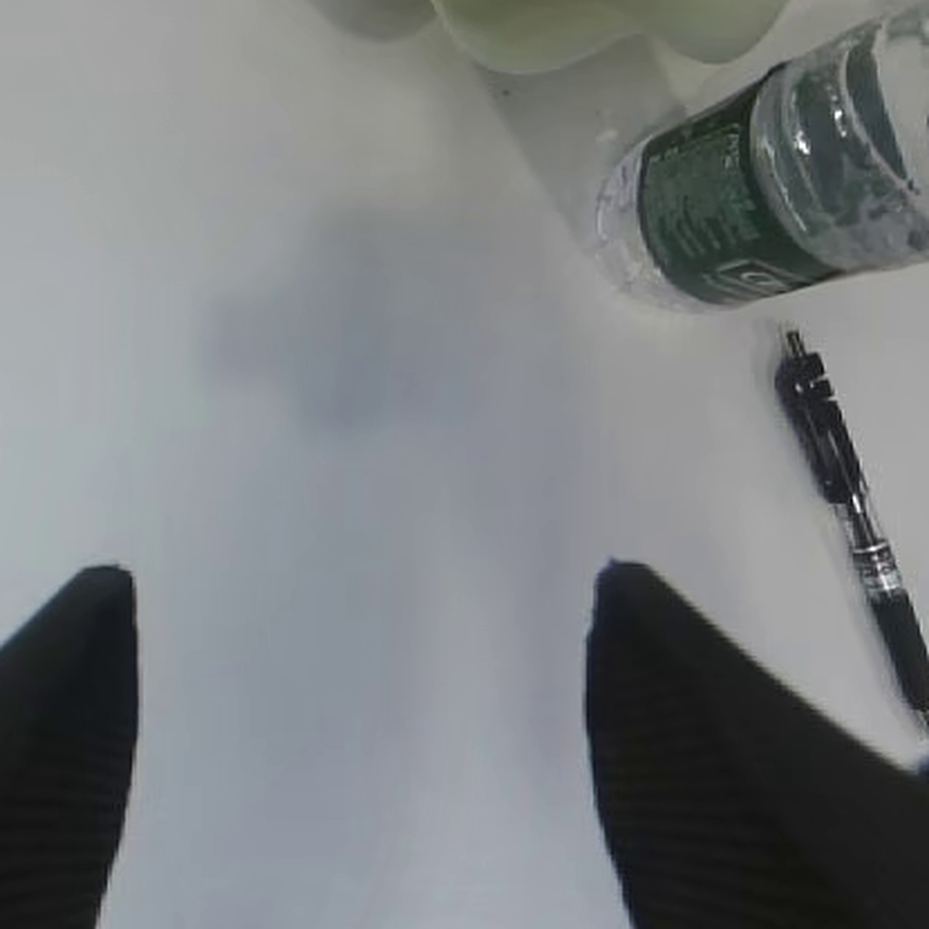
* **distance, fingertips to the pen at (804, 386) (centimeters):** 28.8
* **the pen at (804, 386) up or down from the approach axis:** down
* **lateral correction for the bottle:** right
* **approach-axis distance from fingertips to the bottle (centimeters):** 15.2
